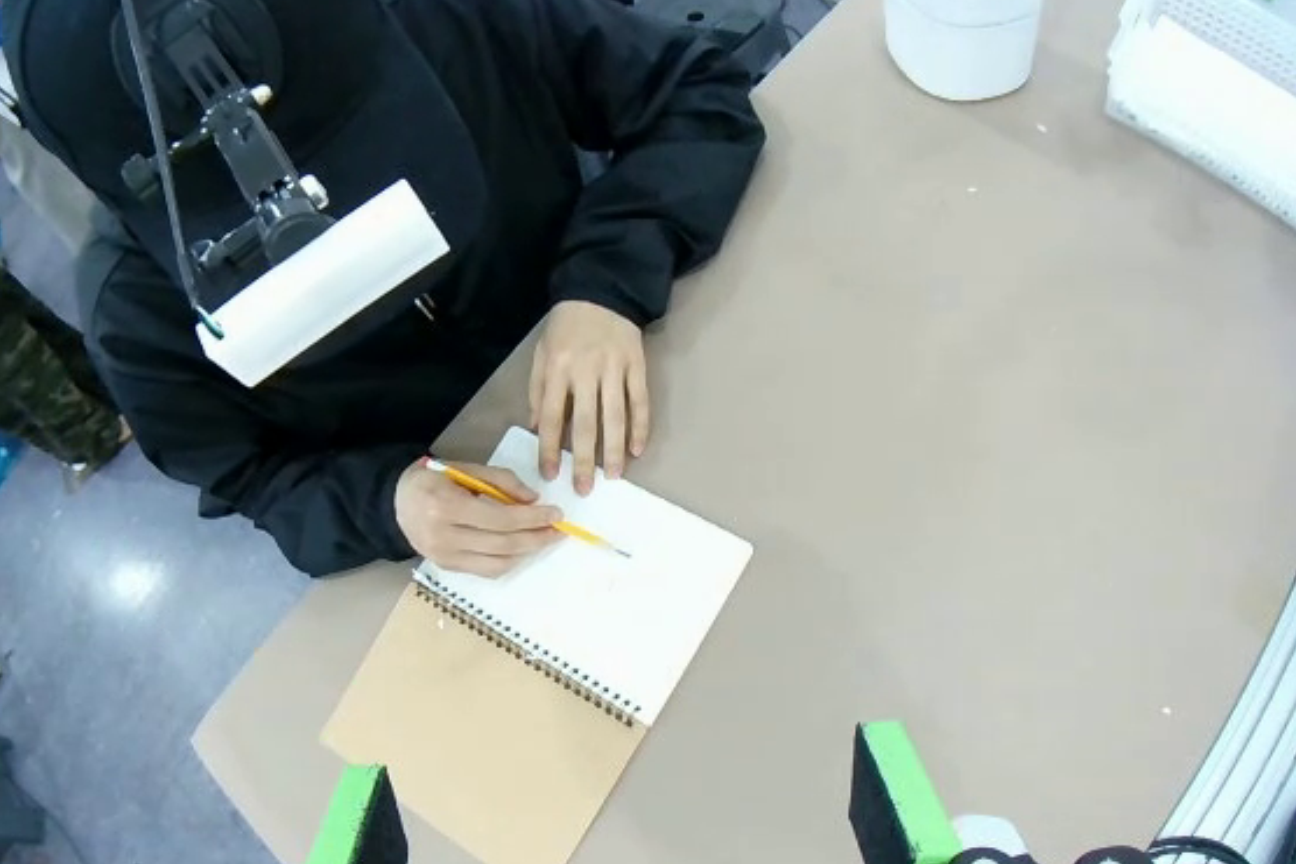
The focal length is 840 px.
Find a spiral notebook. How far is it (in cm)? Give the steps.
Location: (509, 695)
Endpoints: (426, 820), (633, 488)
Span in the image = sqrt((633 - 426)^2 + (820 - 488)^2) = 391 px
Physical span ≈ 28.1 cm
Distance = focal length * physical span / span in the image = 840 * 28.1 / 391 = 60.4 cm
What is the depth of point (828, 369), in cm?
58.6
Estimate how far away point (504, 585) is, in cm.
60.5
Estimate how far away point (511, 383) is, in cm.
66.1
